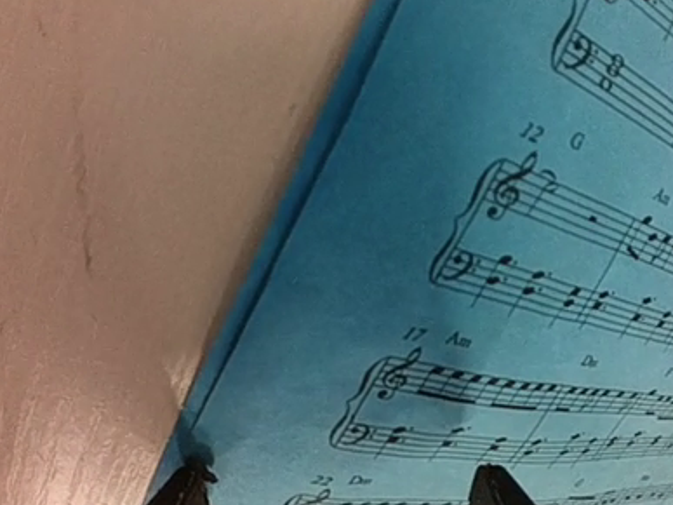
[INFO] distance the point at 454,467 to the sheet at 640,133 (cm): 7
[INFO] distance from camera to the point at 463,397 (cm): 10
